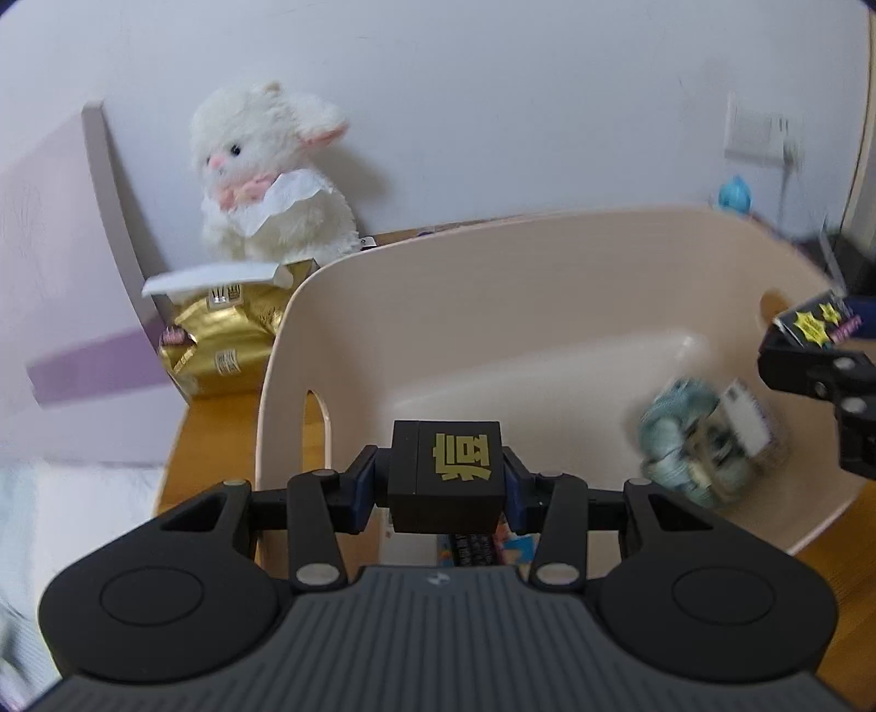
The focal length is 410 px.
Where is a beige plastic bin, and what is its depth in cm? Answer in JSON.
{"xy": [548, 327], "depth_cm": 27.1}
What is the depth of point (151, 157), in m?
0.36
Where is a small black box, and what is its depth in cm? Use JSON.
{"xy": [445, 468], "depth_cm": 13.0}
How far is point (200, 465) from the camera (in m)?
0.27
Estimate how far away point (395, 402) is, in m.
0.28
